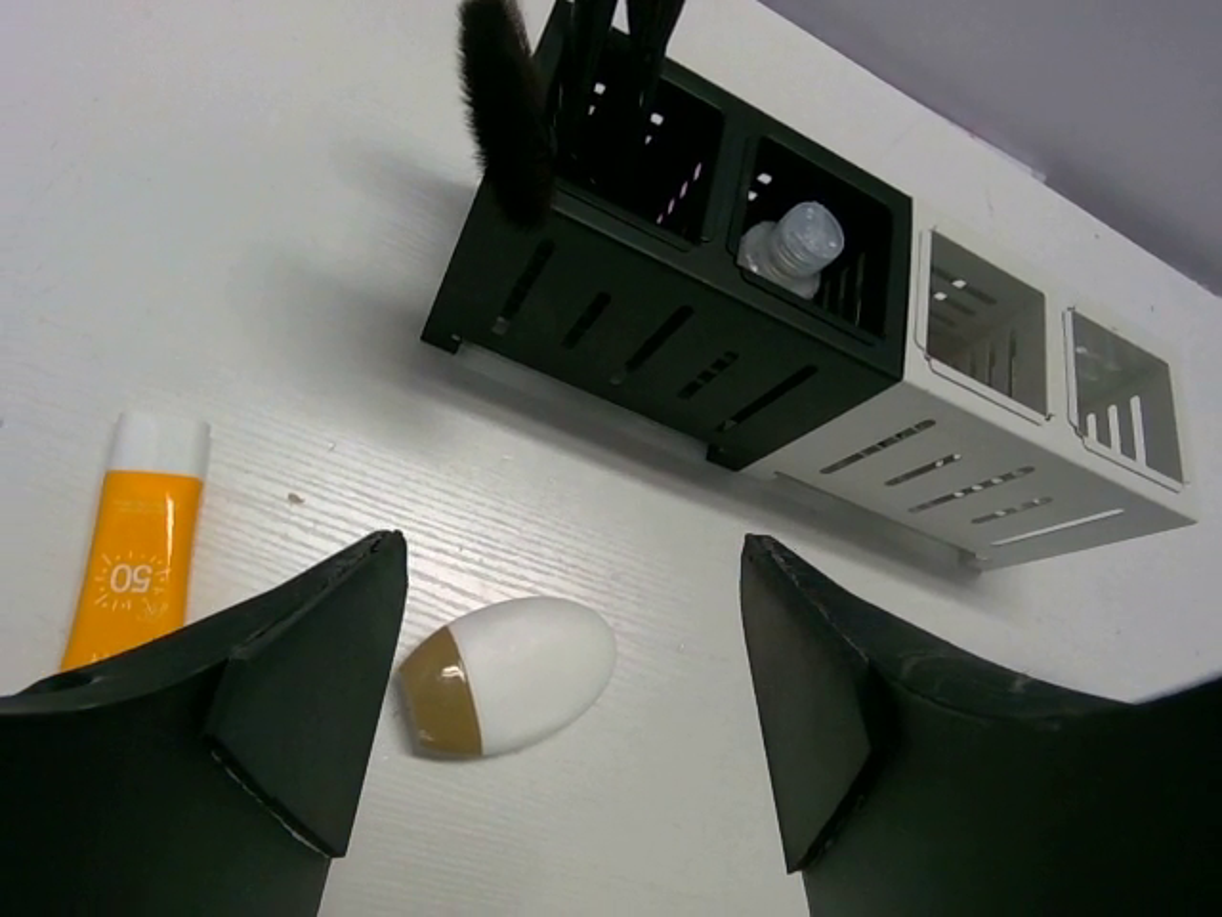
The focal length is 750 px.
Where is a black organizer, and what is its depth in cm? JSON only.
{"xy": [625, 300], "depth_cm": 30.9}
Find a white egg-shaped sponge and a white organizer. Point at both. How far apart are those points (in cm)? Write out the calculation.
White egg-shaped sponge: at (499, 679), depth ≈ 31.7 cm
White organizer: at (1024, 444), depth ≈ 33.9 cm
Difference across the image ≈ 25.6 cm
Depth difference = 33.9 − 31.7 = 2.2 cm
Distance = √(difference across the image² + depth difference²) = √(25.6² + 2.2²) = 25.7 cm
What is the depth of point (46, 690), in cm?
7.4
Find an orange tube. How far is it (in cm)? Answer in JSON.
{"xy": [138, 572], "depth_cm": 28.5}
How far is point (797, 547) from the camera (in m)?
0.43
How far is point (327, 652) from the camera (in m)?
0.11
